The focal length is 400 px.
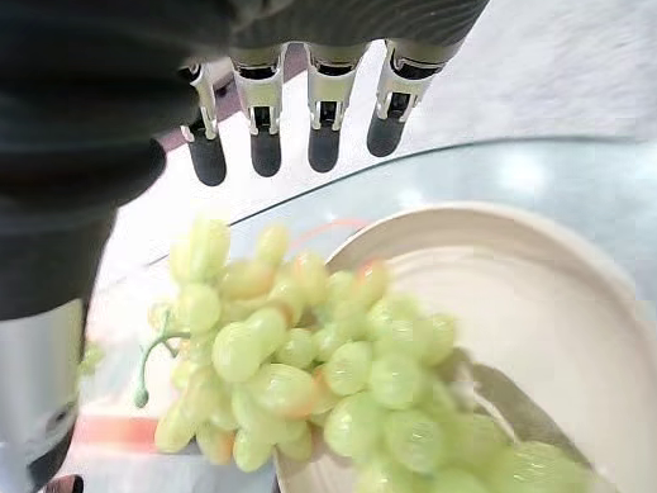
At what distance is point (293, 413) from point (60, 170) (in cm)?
10.6

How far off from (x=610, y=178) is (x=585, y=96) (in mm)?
399

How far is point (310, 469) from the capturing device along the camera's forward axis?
0.202m

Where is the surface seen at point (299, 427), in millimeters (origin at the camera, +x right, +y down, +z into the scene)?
(-11, 68, 147)

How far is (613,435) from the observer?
0.141 metres

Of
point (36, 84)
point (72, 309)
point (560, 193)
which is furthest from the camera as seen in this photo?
point (560, 193)

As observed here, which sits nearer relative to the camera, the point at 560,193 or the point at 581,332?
the point at 581,332

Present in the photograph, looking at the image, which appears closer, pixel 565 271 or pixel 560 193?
pixel 565 271

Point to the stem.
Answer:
(142,380)

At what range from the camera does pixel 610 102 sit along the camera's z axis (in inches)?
21.04

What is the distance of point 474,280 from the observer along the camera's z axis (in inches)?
7.86

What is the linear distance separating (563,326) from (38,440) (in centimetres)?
18.3

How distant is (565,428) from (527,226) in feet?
0.261

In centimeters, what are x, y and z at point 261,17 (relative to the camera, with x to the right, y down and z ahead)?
(-1.1, -3.6, 6.3)

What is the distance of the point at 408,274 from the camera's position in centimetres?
22.4

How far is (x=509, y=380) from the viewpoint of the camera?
0.546 feet

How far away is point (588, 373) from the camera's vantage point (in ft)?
0.508

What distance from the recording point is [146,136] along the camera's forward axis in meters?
0.067
